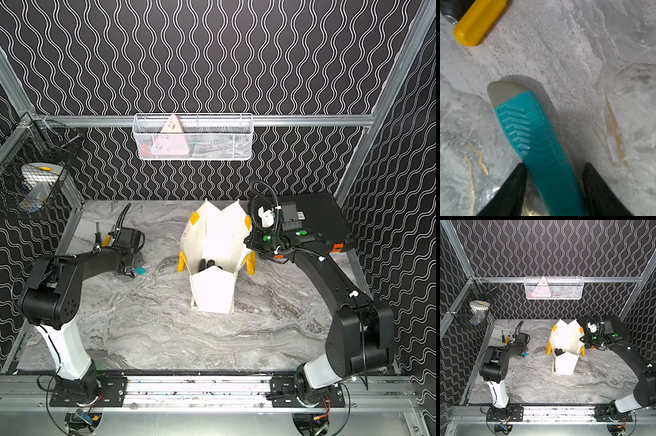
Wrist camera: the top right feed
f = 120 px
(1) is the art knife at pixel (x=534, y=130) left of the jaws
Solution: yes
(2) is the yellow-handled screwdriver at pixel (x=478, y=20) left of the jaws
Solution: yes
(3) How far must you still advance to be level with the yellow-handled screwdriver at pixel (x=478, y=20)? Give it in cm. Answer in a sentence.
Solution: The gripper's remaining advance to be level with the yellow-handled screwdriver at pixel (x=478, y=20) is 5.0 centimeters.
